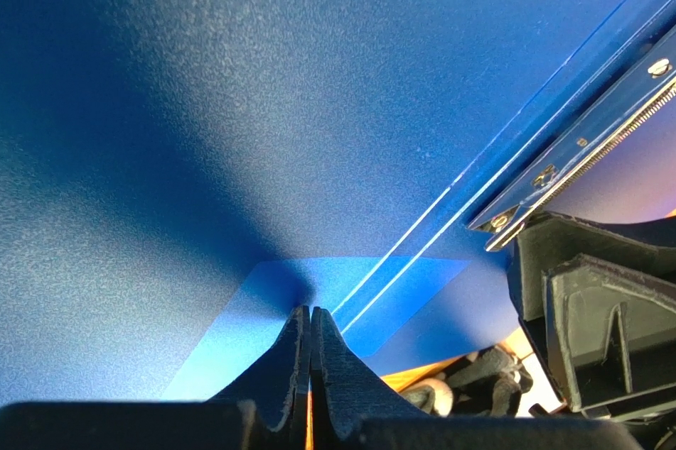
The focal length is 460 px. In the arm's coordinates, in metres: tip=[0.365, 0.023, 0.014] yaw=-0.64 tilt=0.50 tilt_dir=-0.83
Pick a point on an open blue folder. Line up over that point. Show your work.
Open blue folder: pixel (65, 160)
Spot straight below the gripper: (304, 308)
Error right in the image ≈ -0.041 m
Error up in the image ≈ 0.084 m
Image right, in the arm's axes = (cos(yaw), sin(yaw)) = (cos(-0.64), sin(-0.64)) = (0.802, -0.597)
Image up, in the arm's axes = (-sin(yaw), cos(yaw)) = (0.597, 0.802)
Move = error right · image right + error up · image up = -0.041 · (0.802, -0.597) + 0.084 · (0.597, 0.802) = (0.017, 0.092) m
Target = tip + move = (0.365, 0.023) + (0.017, 0.092) = (0.382, 0.115) m
Distance to move = √(0.017² + 0.092²) = 0.094 m
Lined up already (within 0.02 m)? 0.094 ≥ 0.02, so no
